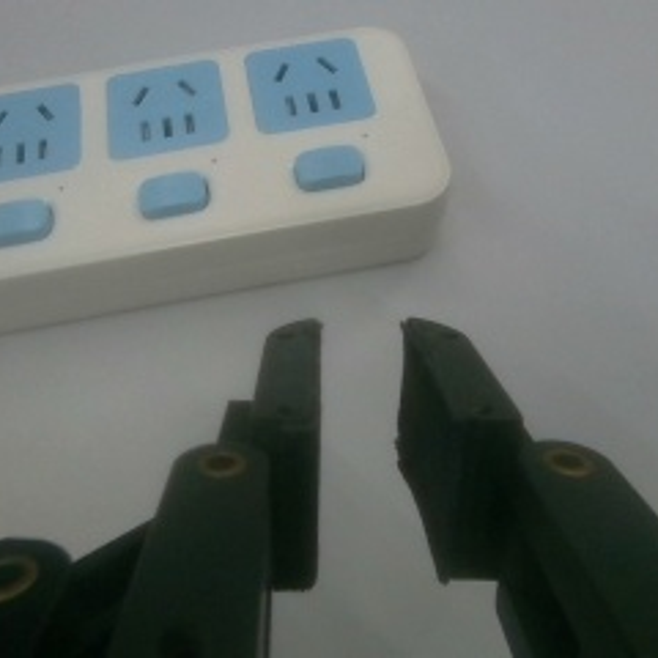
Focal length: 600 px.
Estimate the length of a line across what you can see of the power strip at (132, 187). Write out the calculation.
Real size ~ 7.3 cm
Edges: (112, 70), (153, 303)
Size in pixels = sqrt((153 - 112)**2 + (303 - 70)**2) = 237 px
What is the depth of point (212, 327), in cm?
17.6
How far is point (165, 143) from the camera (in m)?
0.168
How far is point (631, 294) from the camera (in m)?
0.176
